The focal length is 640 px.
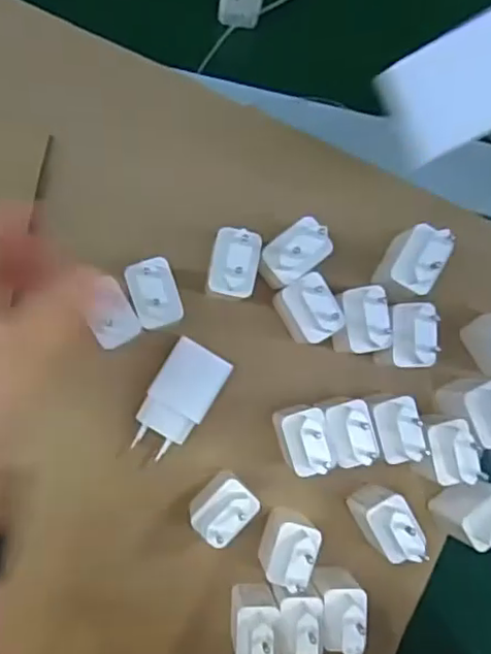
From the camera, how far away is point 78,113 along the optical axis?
44.8 cm

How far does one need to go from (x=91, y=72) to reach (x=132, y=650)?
39.3 centimetres

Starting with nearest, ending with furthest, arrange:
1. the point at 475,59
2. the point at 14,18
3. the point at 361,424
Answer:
the point at 475,59 < the point at 361,424 < the point at 14,18

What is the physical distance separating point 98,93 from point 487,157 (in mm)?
268

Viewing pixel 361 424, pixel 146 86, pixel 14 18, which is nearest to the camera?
pixel 361 424

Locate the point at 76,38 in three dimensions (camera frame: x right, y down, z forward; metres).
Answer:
(-0.112, -0.188, 0.436)

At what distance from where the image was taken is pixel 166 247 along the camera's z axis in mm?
489

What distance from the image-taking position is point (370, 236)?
49.4cm

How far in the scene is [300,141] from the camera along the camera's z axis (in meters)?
0.491

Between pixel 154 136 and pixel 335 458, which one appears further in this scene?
pixel 154 136

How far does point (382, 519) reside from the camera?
387 millimetres

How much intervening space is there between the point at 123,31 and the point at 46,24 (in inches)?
16.59

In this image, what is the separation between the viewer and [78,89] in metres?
0.444

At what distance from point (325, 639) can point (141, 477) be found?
159mm

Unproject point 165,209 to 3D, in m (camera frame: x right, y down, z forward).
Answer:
(-0.060, -0.086, 0.485)

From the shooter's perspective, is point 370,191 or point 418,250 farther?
point 370,191

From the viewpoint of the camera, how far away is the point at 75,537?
1.350 feet

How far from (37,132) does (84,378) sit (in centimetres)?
16.9

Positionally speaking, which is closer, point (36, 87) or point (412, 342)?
point (412, 342)

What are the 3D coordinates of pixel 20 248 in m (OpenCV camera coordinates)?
(-0.103, -0.035, 0.290)

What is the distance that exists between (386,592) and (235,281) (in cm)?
24.6

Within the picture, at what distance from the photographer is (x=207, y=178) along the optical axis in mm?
492

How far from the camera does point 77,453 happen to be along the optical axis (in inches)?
16.37
